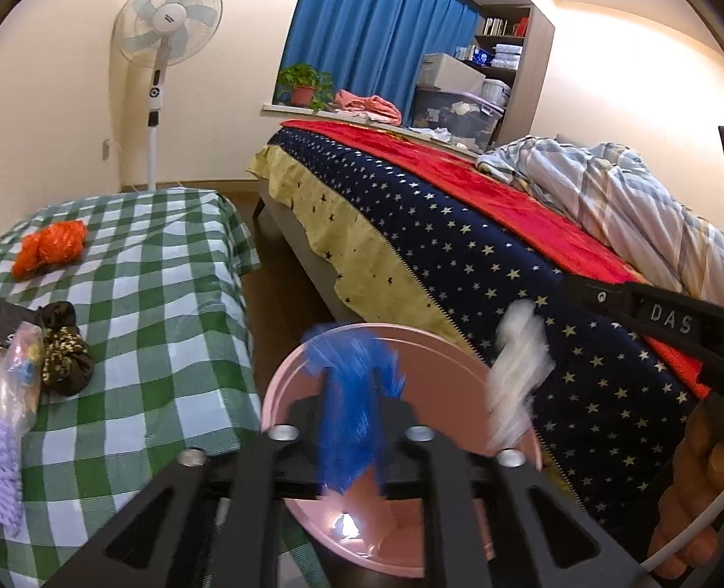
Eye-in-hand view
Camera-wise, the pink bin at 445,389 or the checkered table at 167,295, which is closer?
The checkered table.
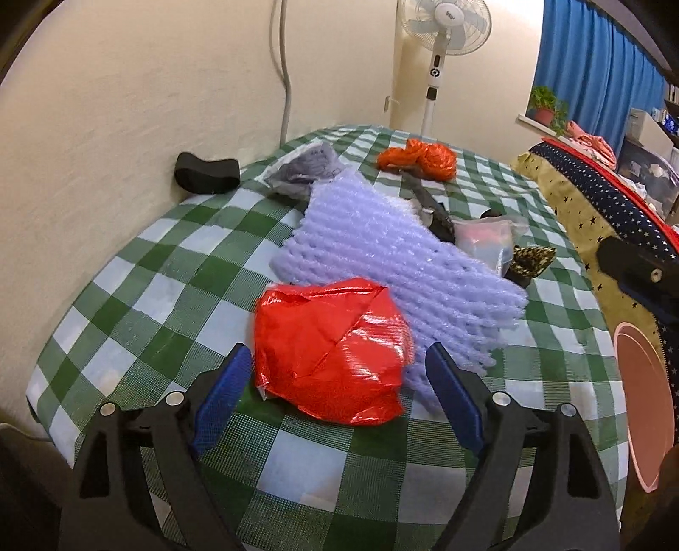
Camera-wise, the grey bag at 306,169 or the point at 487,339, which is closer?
The point at 487,339.
